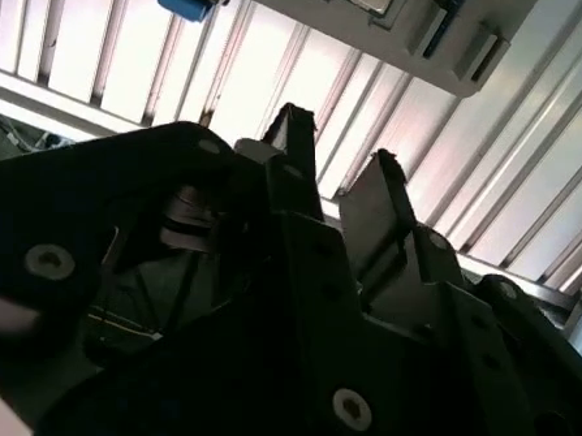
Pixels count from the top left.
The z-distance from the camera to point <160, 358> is 69 mm.
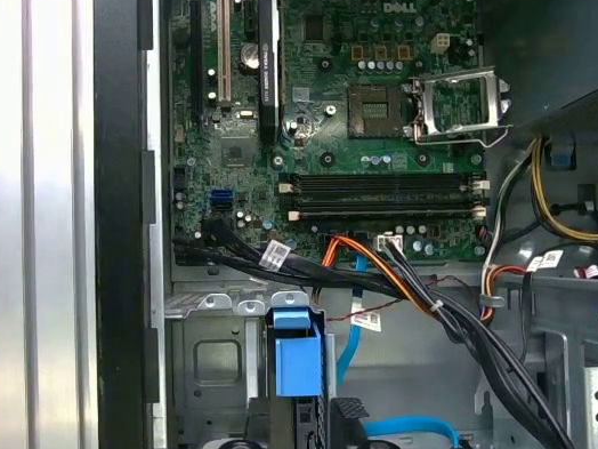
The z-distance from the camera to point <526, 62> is 326 mm.
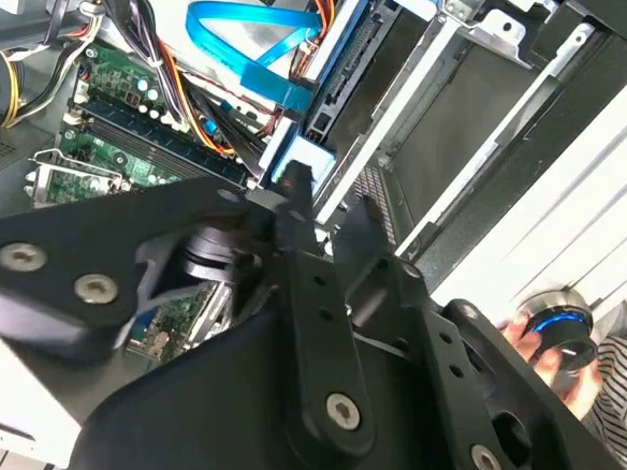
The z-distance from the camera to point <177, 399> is 61 mm.
